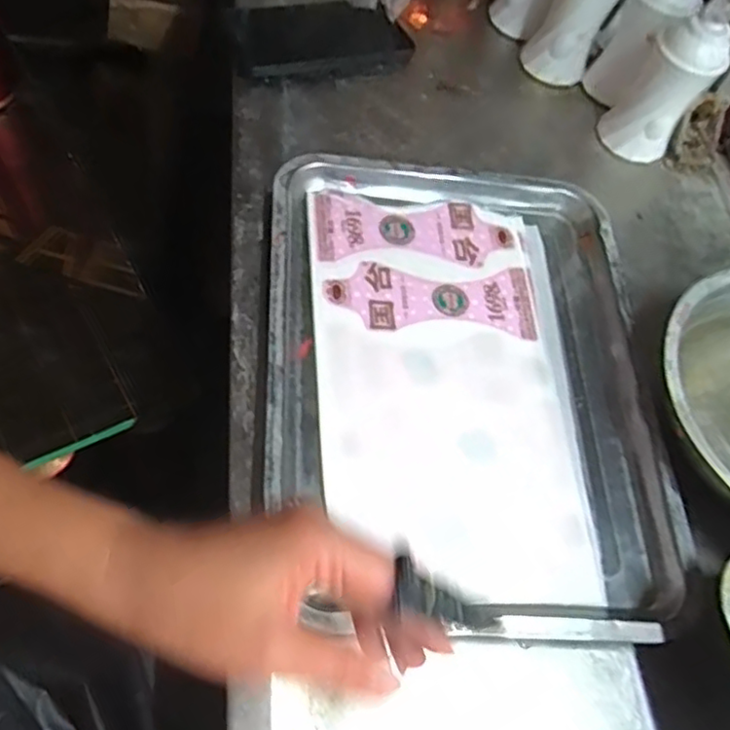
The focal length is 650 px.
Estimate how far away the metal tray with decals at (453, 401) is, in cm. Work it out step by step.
Endpoints: (511, 176), (511, 642)
Real span ≈ 30.9 cm
Span in pixels = 642 - 176 = 466 px
Depth = focal length × real span / span in pixels = 650 × 30.9 / 466 = 43.1 cm
